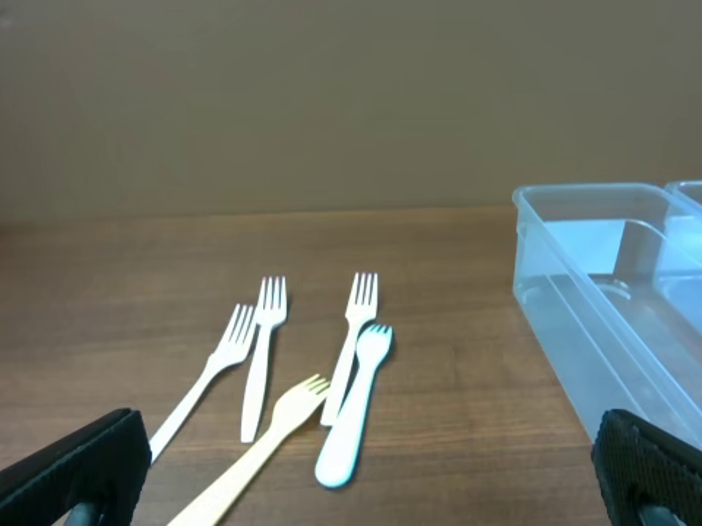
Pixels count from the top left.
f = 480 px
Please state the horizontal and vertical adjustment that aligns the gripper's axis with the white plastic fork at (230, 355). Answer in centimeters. The sideways and vertical offset from the gripper's axis to the white plastic fork at (230, 355) is 11.6 centimeters to the left and 15.9 centimeters down.
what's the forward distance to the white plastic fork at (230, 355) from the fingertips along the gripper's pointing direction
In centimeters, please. Roughly 23.5 centimeters ahead of the tips.
